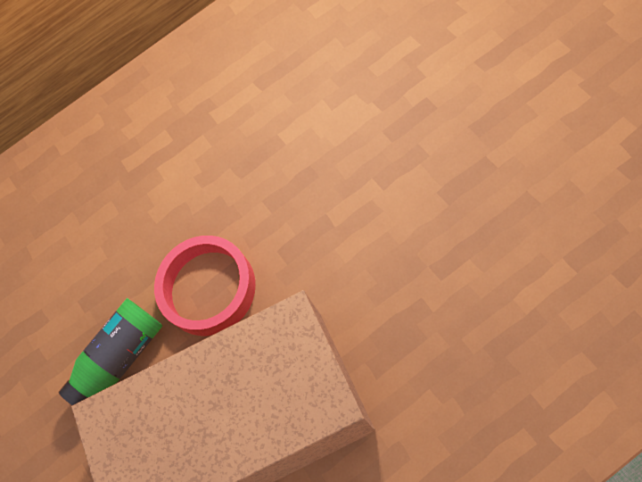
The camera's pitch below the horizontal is 66 deg.
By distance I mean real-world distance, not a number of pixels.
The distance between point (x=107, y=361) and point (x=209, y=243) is 0.14 m.
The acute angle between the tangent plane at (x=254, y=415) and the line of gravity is 90 deg.
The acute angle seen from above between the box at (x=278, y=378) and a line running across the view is 24 deg.
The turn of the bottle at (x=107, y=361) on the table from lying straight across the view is 52 deg.
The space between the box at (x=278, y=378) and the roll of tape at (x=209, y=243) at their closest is 0.03 m.
